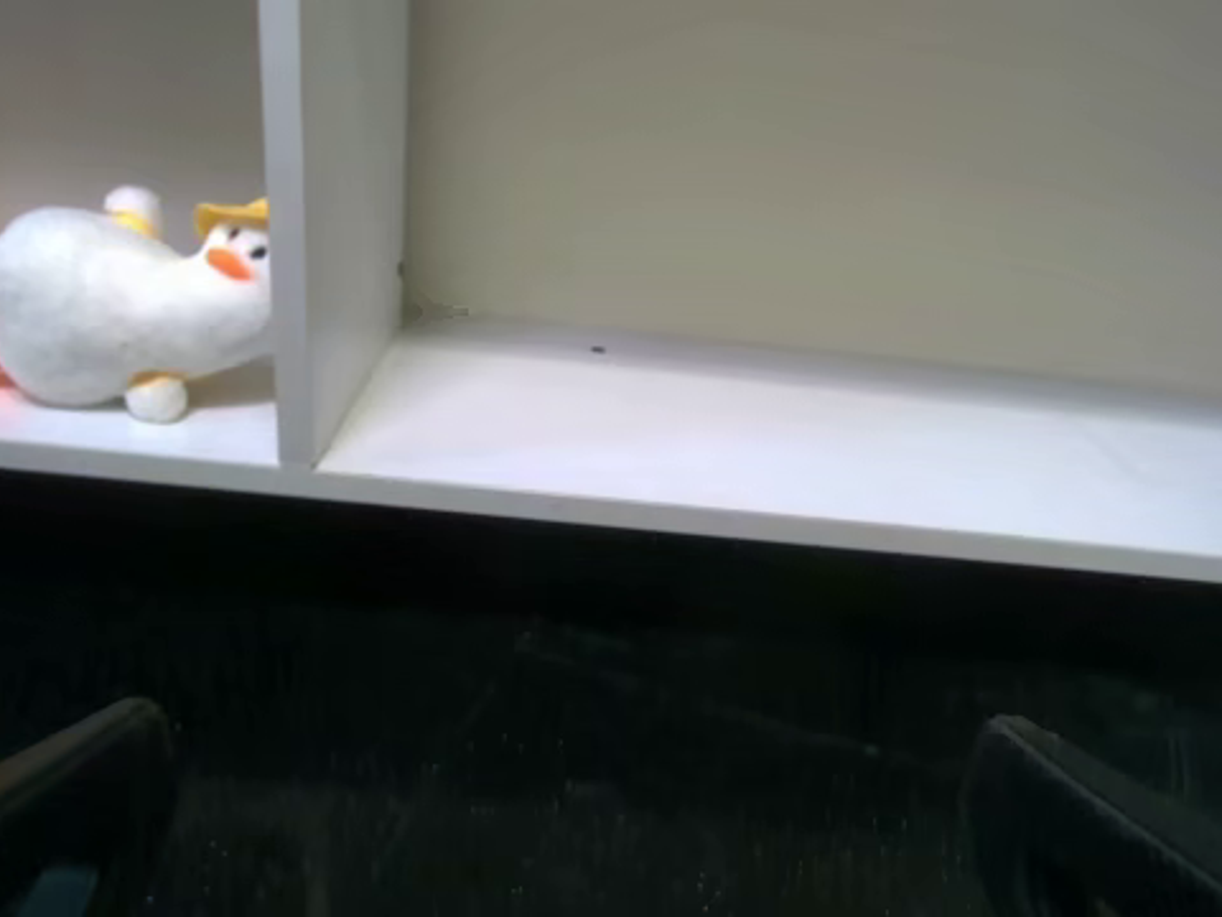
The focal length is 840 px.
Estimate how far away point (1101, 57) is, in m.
0.406
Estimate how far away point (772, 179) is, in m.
0.432
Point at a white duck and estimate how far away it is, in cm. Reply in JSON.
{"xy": [120, 317], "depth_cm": 29.8}
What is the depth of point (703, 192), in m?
0.435
